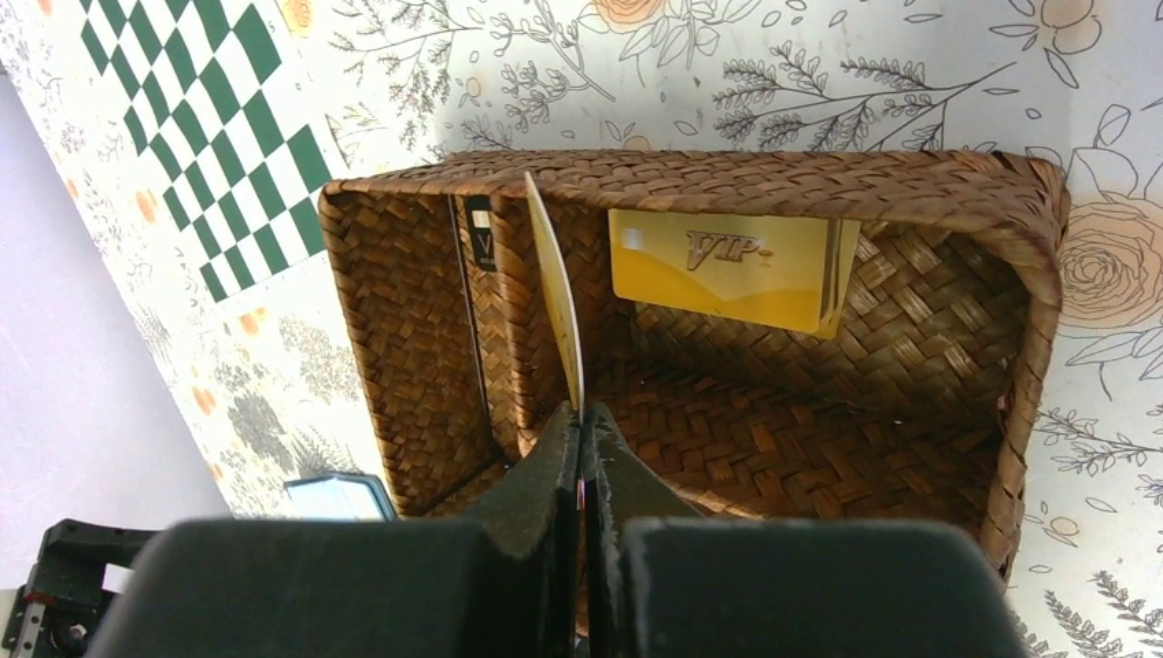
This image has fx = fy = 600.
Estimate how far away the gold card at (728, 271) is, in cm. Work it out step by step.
Actual size ≈ 8.7 cm
Edge pixels: (612, 267), (844, 276)
Size in the image = sqrt((844 - 612)^2 + (276 - 267)^2) = 232 px
Distance = focal length * actual size / size in the image = 600 * 8.7 / 232 = 22.5 cm
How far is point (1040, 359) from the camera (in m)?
0.118
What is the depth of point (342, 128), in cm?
35.3
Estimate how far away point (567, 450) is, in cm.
10.6
